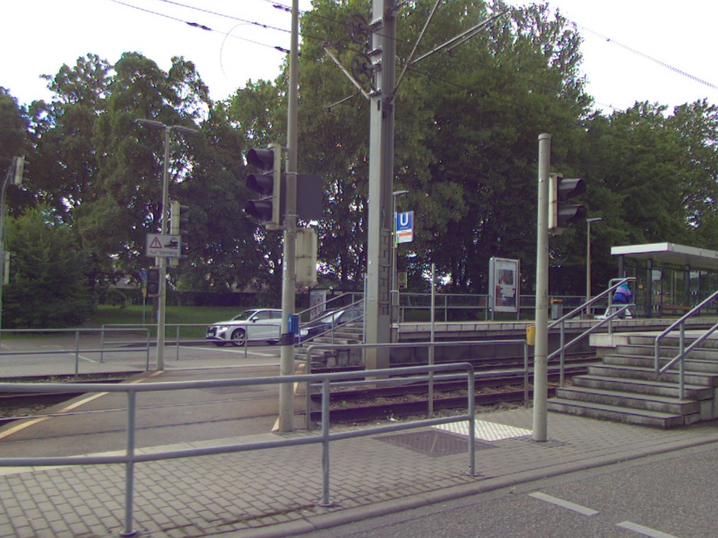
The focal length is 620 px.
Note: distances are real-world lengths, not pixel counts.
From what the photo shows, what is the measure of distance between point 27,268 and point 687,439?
27970mm

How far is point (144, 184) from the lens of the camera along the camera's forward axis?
30180 millimetres

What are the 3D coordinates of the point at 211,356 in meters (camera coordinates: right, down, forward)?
(-3.81, 2.15, 15.44)

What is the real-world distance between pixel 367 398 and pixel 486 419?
3.08 metres

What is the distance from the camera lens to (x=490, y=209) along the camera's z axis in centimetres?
3856

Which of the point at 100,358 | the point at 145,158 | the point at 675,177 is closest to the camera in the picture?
the point at 100,358

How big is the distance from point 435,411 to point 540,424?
6.98ft

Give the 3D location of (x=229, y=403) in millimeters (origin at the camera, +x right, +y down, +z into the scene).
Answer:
(-1755, 1753, 8115)

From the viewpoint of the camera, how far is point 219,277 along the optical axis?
64.5 meters

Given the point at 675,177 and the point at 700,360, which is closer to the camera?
the point at 700,360

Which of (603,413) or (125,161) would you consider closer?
(603,413)

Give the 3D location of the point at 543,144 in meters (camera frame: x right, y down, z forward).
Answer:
(1.96, -1.28, 6.99)

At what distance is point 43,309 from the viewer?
2778 cm

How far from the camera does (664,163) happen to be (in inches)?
1760

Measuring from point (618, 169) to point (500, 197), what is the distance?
1378cm

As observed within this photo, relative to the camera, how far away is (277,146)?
6.81 metres

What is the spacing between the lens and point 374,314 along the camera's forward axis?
12.2 m

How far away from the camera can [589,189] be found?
4293cm

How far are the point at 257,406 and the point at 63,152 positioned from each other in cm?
3608

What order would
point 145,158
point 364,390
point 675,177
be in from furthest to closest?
1. point 675,177
2. point 145,158
3. point 364,390

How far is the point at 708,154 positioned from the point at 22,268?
5217 cm

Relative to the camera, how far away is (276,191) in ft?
22.6

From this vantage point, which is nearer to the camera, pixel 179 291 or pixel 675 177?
pixel 675 177
